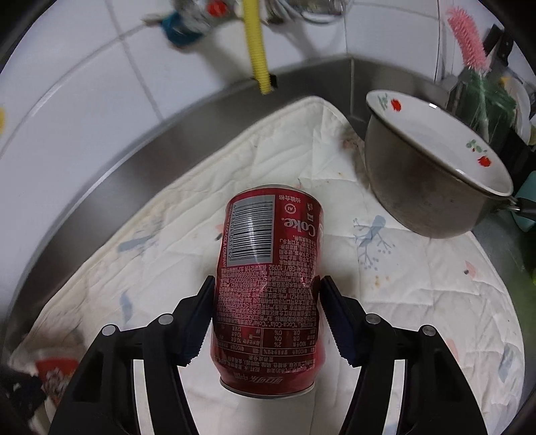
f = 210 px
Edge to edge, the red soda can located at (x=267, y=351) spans 5.2cm.
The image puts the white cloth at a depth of 15.5cm.
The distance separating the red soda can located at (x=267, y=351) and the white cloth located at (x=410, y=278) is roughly 15.5cm.
